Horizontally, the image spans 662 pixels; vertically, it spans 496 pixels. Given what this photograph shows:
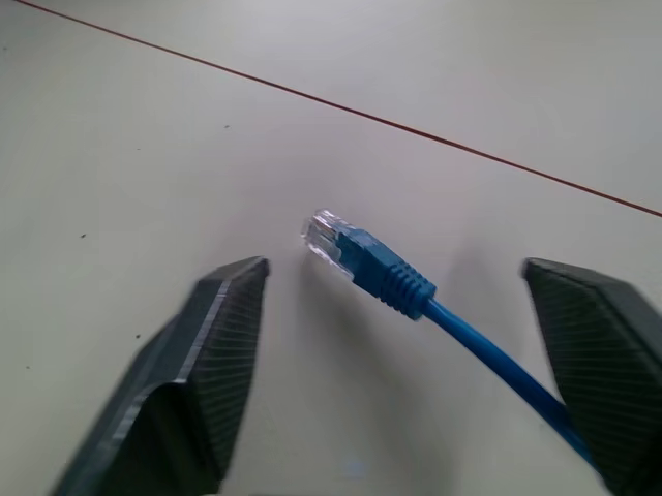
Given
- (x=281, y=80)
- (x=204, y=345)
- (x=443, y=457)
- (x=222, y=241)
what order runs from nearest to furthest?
(x=204, y=345) → (x=443, y=457) → (x=222, y=241) → (x=281, y=80)

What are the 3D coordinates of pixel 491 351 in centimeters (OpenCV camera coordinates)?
(3.7, 2.3, 9.0)

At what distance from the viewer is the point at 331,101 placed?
0.161 meters

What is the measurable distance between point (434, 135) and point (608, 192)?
6.3 cm

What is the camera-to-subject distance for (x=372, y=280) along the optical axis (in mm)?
103

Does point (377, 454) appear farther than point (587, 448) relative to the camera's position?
Yes

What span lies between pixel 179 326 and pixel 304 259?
5.9 centimetres

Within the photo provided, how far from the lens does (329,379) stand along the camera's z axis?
103mm

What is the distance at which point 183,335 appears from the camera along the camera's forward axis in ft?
0.211

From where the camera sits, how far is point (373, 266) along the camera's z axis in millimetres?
103

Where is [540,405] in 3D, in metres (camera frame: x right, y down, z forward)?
(0.044, 0.032, 0.083)

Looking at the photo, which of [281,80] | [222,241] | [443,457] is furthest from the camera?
[281,80]

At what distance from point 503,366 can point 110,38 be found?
0.683ft

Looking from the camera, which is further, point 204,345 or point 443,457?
point 443,457

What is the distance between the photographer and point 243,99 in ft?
0.537

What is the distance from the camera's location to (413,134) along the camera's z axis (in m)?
0.152

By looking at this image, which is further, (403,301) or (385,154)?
(385,154)

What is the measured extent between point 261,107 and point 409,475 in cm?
13.5

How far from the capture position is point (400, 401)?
0.101 m

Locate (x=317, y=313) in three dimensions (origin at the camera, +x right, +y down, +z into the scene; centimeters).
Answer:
(-0.2, 1.8, 11.3)

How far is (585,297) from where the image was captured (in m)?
0.073
